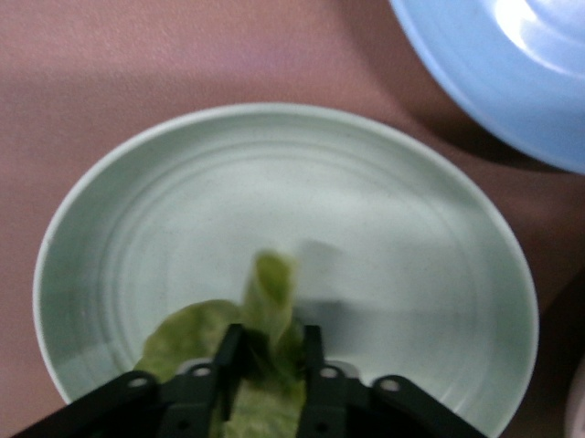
Input: Estimate the true distance between point (530, 246) and point (571, 189).
1) 2.6 centimetres 2) 4.8 centimetres 3) 0.8 centimetres 4) 1.4 centimetres
Output: 1
Input: nearer the camera? point (14, 258) or point (374, 188)
1) point (14, 258) 2) point (374, 188)
Output: 2
Input: From where this photo was taken, how far away is point (571, 189)?
1) 13.3 centimetres 2) 8.3 centimetres 3) 21.2 centimetres 4) 33.9 centimetres
Output: 1
Input: Depth comparison between point (375, 188) and point (111, 395): which is farther?
1) point (111, 395) 2) point (375, 188)
Output: 2
Input: Checking: how far is point (117, 297) from my camera right now?
1) 48.2 centimetres 2) 22.2 centimetres 3) 15.1 centimetres 4) 32.7 centimetres
Output: 3
